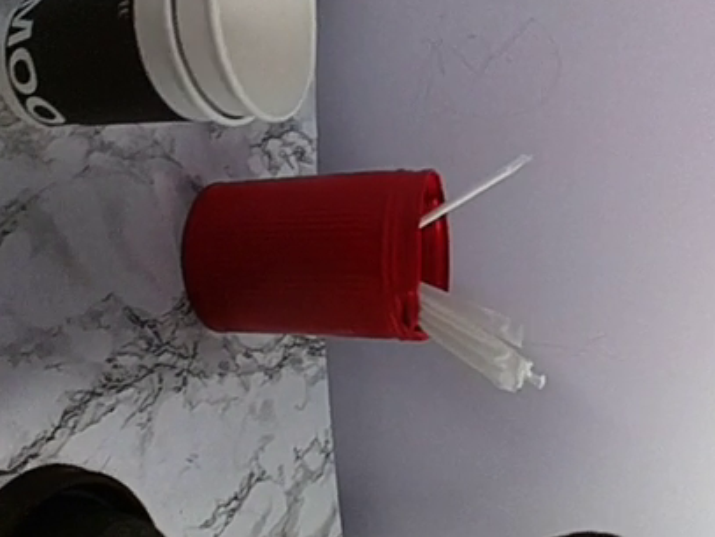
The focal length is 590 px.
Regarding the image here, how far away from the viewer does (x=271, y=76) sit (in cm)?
21.3

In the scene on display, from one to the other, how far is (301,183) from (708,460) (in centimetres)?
53.5

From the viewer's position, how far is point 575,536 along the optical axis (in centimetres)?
10.2

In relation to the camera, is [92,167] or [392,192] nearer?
[92,167]

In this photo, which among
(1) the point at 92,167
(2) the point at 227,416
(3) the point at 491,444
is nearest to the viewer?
(1) the point at 92,167

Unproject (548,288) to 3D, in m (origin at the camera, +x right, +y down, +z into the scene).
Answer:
(0.200, 0.021, 0.600)

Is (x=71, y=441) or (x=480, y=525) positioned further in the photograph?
(x=480, y=525)

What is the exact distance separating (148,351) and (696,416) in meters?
0.551

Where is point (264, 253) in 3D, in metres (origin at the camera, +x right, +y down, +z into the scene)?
(-0.056, -0.009, 0.355)

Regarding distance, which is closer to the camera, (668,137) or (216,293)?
(216,293)

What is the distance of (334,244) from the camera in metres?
0.340

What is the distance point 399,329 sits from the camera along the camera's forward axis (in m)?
0.350

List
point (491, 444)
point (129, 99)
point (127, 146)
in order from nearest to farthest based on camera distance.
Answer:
point (129, 99), point (127, 146), point (491, 444)

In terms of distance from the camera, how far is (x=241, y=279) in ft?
1.187

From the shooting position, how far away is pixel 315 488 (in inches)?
22.10

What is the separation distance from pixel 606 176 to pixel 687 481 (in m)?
0.359

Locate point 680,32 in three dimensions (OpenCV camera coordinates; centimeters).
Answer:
(33.8, -25.6, 53.1)

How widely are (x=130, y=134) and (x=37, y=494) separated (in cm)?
24.4

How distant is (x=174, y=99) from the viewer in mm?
199

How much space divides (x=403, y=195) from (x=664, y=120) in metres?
0.376

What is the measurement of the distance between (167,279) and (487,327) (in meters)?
0.194

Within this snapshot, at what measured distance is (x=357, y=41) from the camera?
64.2 cm

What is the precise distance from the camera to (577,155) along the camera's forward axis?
0.579m
